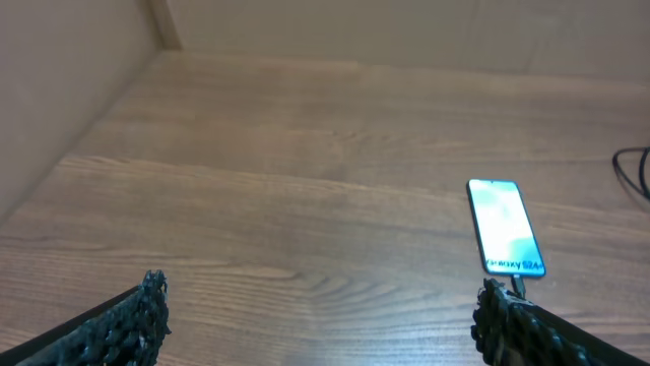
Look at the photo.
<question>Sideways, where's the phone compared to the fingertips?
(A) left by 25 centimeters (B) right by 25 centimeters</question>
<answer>B</answer>
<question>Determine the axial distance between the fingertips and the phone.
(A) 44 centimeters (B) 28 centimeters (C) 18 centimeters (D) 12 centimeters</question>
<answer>B</answer>
